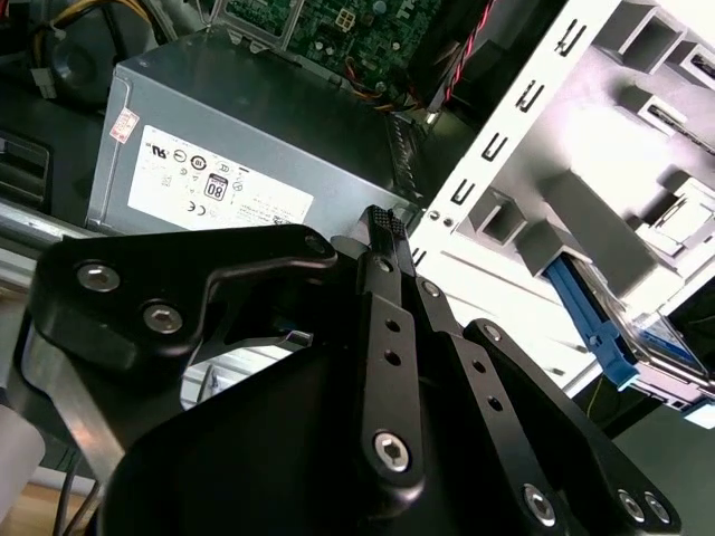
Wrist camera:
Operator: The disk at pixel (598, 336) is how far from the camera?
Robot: about 0.294 m
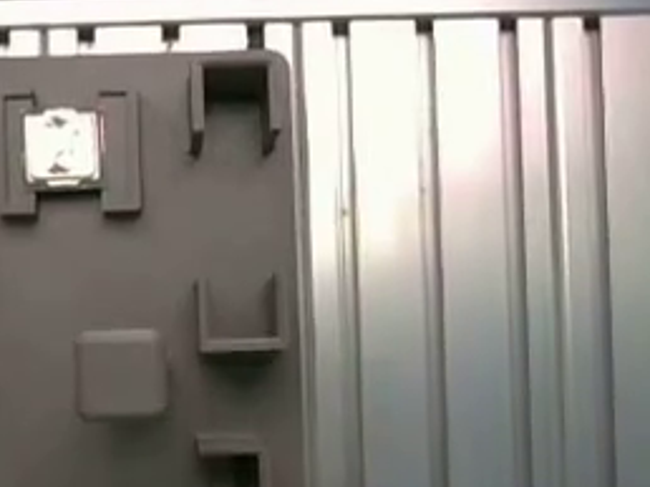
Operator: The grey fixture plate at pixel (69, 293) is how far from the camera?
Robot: about 0.447 m
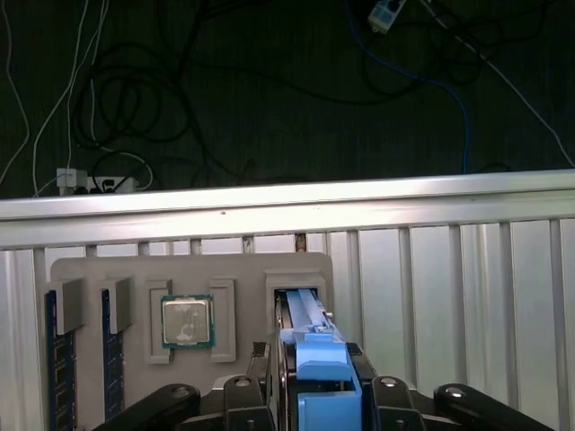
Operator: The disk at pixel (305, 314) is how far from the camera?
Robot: about 0.173 m
